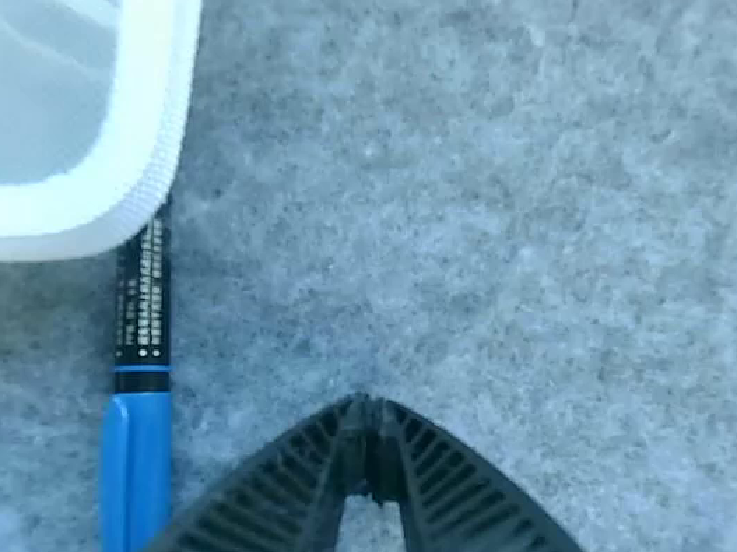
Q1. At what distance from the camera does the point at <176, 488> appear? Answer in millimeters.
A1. That's 137 millimeters.

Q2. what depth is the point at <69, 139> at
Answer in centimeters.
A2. Roughly 15.2 centimeters.

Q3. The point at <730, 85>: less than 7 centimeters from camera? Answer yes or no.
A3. no

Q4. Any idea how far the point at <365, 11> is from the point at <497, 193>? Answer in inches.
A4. Somewhere around 2.1 inches.

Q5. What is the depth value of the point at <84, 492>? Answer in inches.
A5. It's 5.4 inches away.

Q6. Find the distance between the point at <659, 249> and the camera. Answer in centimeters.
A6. 13.7 centimeters, roughly.

